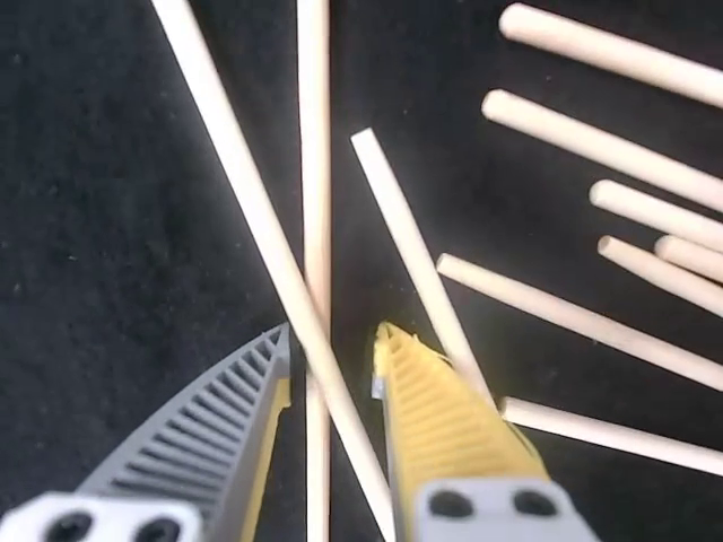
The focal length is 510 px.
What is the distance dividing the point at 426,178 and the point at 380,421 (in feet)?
0.190

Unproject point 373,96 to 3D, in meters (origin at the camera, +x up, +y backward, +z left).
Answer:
(0.032, -0.099, -0.005)

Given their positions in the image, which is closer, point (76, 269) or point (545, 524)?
point (545, 524)

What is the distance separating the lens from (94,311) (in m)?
0.114

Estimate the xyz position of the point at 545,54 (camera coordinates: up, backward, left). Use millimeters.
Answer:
(39, -96, -37)

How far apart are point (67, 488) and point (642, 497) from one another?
0.142 metres

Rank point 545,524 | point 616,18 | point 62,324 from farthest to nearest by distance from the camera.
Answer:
point 62,324
point 616,18
point 545,524

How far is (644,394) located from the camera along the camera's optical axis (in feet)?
0.383

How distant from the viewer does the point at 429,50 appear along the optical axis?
0.097m

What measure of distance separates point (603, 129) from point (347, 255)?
0.056 m

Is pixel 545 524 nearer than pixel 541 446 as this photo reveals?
Yes

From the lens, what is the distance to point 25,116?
102 millimetres

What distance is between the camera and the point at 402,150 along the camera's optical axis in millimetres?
102

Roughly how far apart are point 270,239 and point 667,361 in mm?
90

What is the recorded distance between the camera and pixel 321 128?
0.101m

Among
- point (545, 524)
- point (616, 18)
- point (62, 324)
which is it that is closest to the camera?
point (545, 524)

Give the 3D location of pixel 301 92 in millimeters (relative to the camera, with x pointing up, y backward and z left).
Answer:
(33, -99, 9)

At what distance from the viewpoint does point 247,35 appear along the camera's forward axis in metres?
0.097

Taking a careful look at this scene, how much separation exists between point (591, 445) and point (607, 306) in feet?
0.115

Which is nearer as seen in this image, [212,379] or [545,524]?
[545,524]

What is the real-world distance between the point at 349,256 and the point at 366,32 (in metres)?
0.044

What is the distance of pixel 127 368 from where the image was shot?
11.8cm

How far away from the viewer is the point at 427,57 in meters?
0.097
